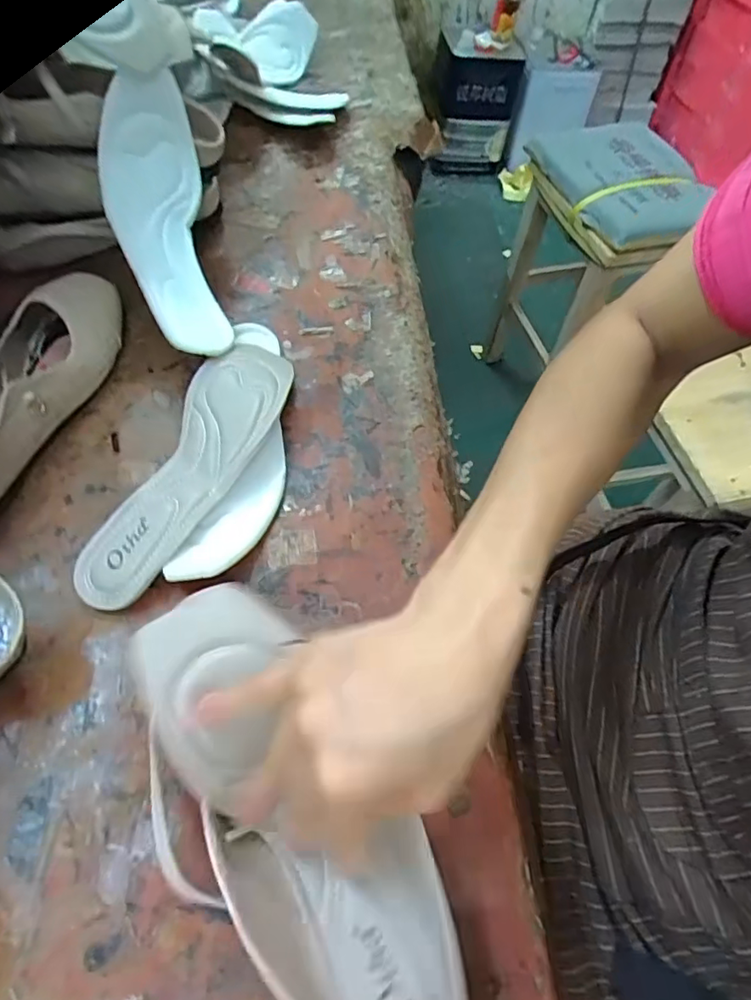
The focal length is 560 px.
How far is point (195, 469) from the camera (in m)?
0.39
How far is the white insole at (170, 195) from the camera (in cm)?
46.1
